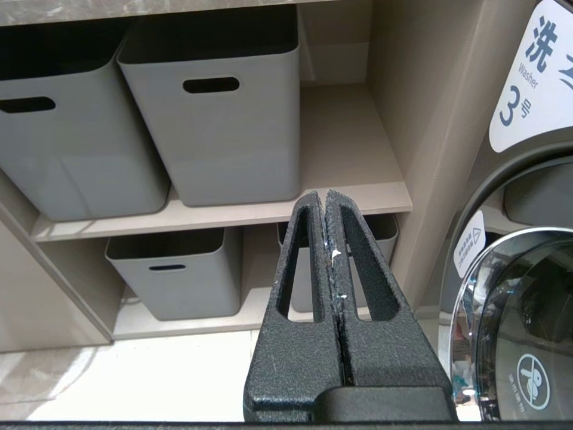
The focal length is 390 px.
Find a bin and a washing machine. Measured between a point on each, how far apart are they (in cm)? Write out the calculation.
Bin: pixel (233, 168), depth ~ 66.0 cm
Washing machine: pixel (556, 308), depth ~ 36.8 cm
Offset in the image plane ~ 39.1 cm
Depth offset = 66.0 - 36.8 = 29.2 cm
Straight-line distance = sqrt(offset in the image plane**2 + depth offset**2) = sqrt(39.1**2 + 29.2**2) = 48.8 cm
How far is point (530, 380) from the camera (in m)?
0.40
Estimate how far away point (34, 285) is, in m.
0.80
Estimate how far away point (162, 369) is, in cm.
98.5
